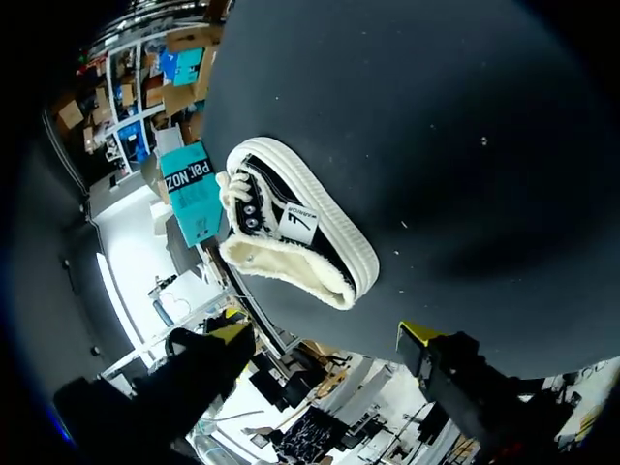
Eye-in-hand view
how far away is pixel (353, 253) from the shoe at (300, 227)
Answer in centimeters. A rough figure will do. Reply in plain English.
Between the shoe at (300, 227) and pixel (353, 253), the distance is 6 cm.
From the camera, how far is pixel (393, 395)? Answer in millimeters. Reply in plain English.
The depth of pixel (393, 395) is 1984 mm.
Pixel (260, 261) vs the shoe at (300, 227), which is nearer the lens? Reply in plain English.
From the camera's viewpoint, the closer of pixel (260, 261) and the shoe at (300, 227) is the shoe at (300, 227).
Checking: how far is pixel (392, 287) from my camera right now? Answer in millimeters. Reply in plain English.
The camera sees pixel (392, 287) at a depth of 209 mm.
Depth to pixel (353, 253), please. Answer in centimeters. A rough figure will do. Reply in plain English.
The estimated depth of pixel (353, 253) from the camera is 20 cm.
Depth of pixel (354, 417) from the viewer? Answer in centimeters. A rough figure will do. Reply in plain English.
In camera coordinates, pixel (354, 417) has a depth of 124 cm.
